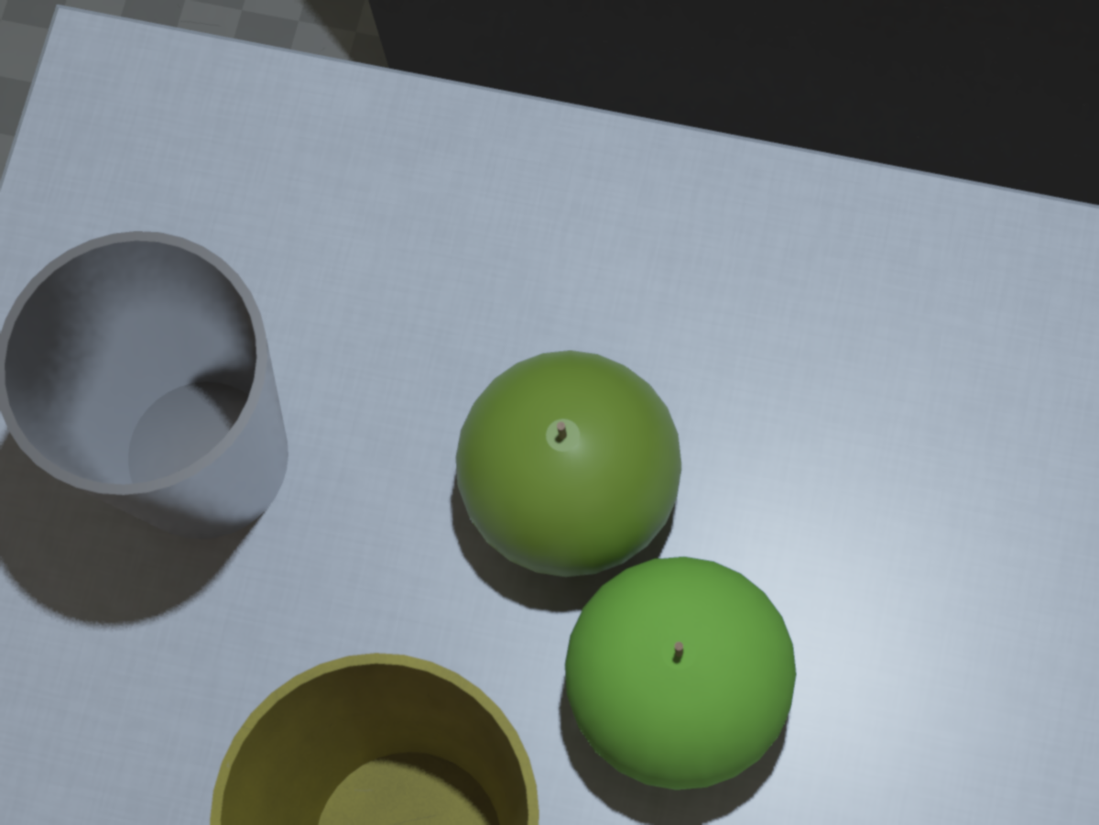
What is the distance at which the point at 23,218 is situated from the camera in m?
0.793

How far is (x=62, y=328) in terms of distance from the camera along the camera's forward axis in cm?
69.7

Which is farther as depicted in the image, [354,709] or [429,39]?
[429,39]

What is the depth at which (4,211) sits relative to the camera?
794mm

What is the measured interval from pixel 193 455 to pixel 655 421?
158 mm

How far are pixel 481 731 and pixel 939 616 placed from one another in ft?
0.513

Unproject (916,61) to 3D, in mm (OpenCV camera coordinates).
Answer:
(191, -182, 1222)

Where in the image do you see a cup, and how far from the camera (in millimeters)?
(146,383), 756 millimeters

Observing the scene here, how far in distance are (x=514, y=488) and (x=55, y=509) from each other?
6.51 inches

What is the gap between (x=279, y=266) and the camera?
0.783 m

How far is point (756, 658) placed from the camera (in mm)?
677

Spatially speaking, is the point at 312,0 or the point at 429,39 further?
the point at 312,0

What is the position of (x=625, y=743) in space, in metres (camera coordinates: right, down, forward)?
(0.022, 0.096, 0.680)

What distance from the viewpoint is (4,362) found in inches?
26.30

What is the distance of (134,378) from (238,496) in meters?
0.063

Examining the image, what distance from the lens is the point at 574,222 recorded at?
30.73 inches

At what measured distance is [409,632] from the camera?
2.444 feet

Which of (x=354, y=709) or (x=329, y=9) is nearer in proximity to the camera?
(x=354, y=709)
